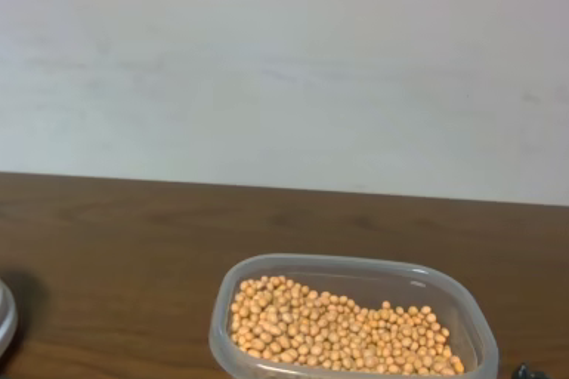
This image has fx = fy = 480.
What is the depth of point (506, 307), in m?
0.41
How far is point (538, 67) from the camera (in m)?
0.53
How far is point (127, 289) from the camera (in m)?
0.42
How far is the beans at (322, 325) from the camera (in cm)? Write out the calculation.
Actual span ≈ 13.6 cm
Endpoints: (231, 311), (447, 344)
Apparent span = √((447 − 231)² + (344 − 311)²) = 219 px
Distance = focal length × actual span ÷ apparent span = 480 × 13.6 ÷ 219 = 29.8 cm
